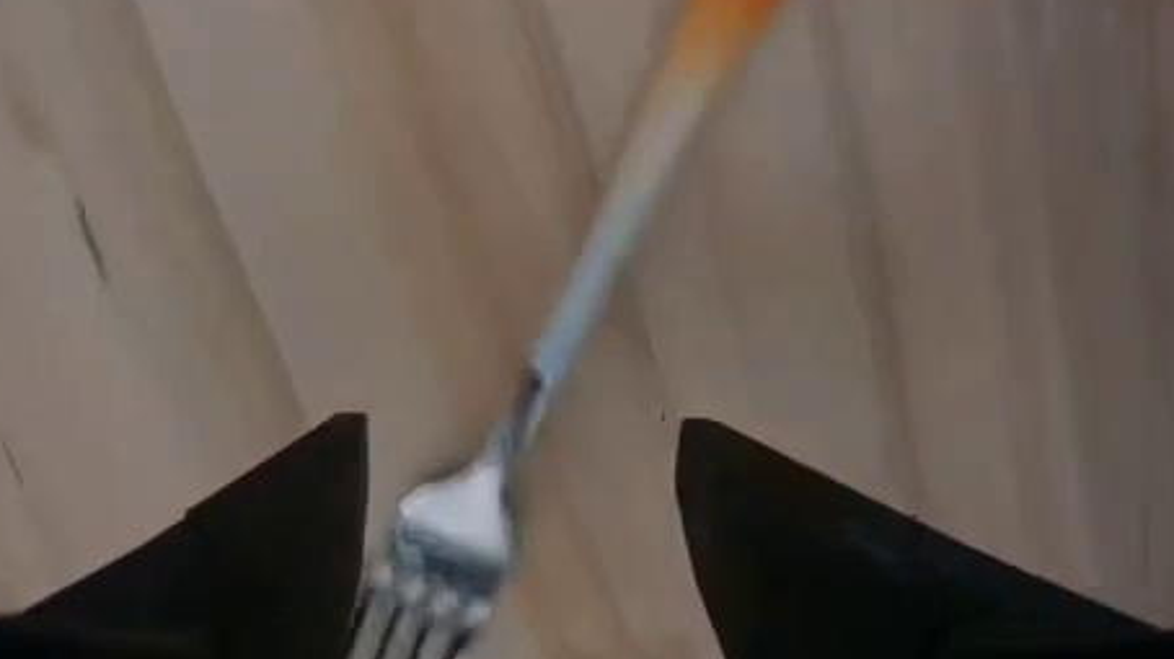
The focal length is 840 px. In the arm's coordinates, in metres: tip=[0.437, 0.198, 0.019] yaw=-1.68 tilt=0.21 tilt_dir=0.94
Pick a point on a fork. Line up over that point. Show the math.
Fork: at (575, 321)
Where the gripper would land: (554, 413)
Error right in the image ≈ 0.003 m
Error up in the image ≈ 0.014 m
Image right, in the arm's axes = (cos(yaw), sin(yaw)) = (cos(-1.68), sin(-1.68)) = (-0.109, -0.994)
Image up, in the arm's axes = (-sin(yaw), cos(yaw)) = (0.994, -0.109)
Move = error right · image right + error up · image up = 0.003 · (-0.109, -0.994) + 0.014 · (0.994, -0.109) = (0.014, -0.005) m
New position = tip + move = (0.437, 0.198) + (0.014, -0.005) = (0.451, 0.193) m
Distance to move = √(0.014² + (-0.005)²) = 0.015 m
Lined up already (within 0.02 m)? 0.015 < 0.02, so yes
